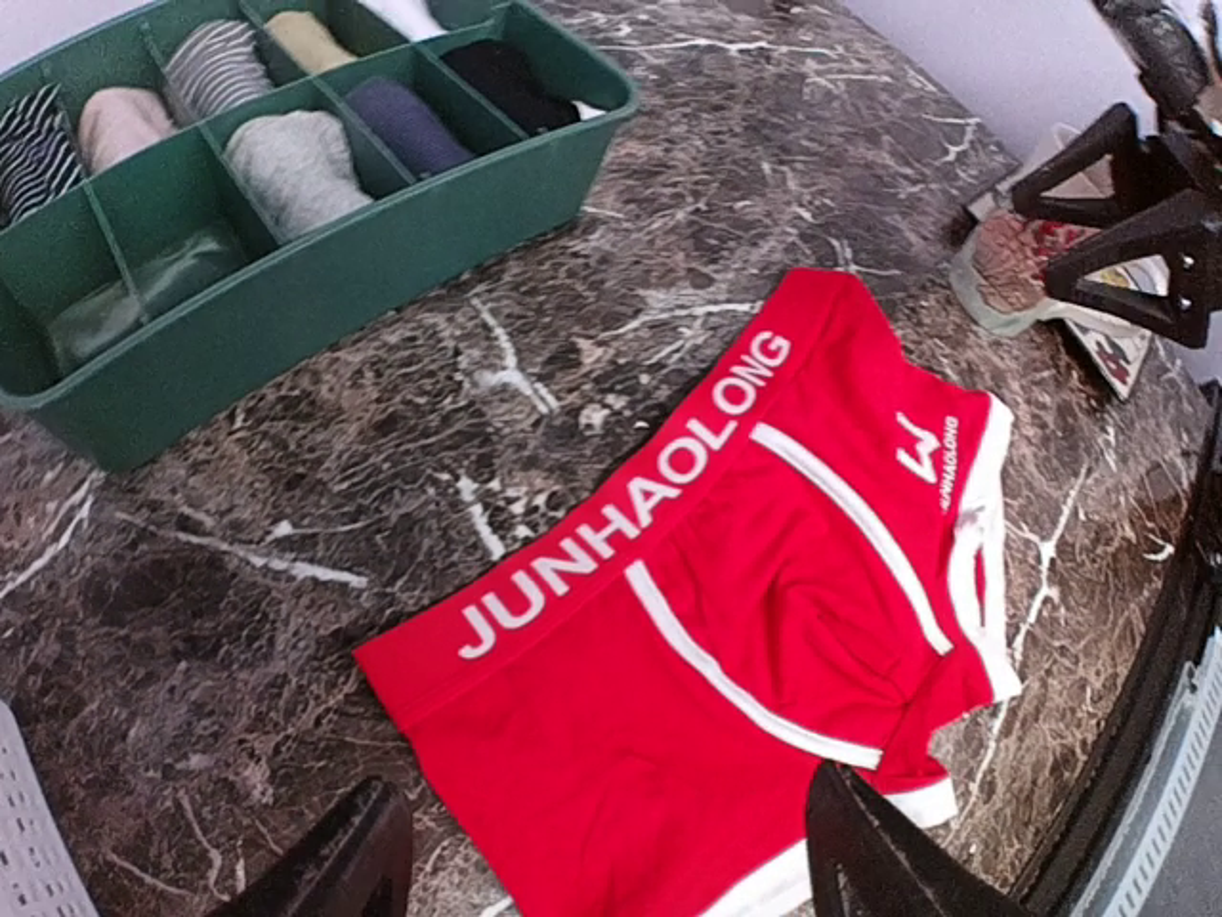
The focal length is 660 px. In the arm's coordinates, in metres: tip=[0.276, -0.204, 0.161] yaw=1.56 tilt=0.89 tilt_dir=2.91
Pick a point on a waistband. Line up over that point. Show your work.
Waistband: at (434, 658)
Where the gripper would land: (506, 775)
Gap right in the image ≈ -0.028 m
Gap up in the image ≈ 0.044 m
Image right, in the arm's axes = (cos(yaw), sin(yaw)) = (cos(1.56), sin(1.56)) = (0.011, 1.000)
Image up, in the arm's axes = (-sin(yaw), cos(yaw)) = (-1.000, 0.011)
Move = gap right × image right + gap up × image up = -0.028 × (0.011, 1.000) + 0.044 × (-1.000, 0.011) = (-0.044, -0.028) m
New position = tip + move = (0.276, -0.204) + (-0.044, -0.028) = (0.232, -0.232) m
Length of the move = √((-0.044)² + (-0.028)²) = 0.052 m
Lined up already (within 0.02 m)? 0.052 ≥ 0.02, so no
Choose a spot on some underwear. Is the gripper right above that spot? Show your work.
Underwear: at (774, 600)
Where the gripper would land: (506, 775)
Gap right in the image ≈ 0.112 m
Gap up in the image ≈ 0.070 m
Image right, in the arm's axes = (cos(yaw), sin(yaw)) = (cos(1.56), sin(1.56)) = (0.011, 1.000)
Image up, in the arm's axes = (-sin(yaw), cos(yaw)) = (-1.000, 0.011)
Move = gap right × image right + gap up × image up = 0.112 × (0.011, 1.000) + 0.070 × (-1.000, 0.011) = (-0.069, 0.113) m
New position = tip + move = (0.276, -0.204) + (-0.069, 0.113) = (0.207, -0.091) m
Length of the move = √((-0.069)² + 0.113²) = 0.132 m
Lined up (within 0.02 m)? 0.132 ≥ 0.02, so no
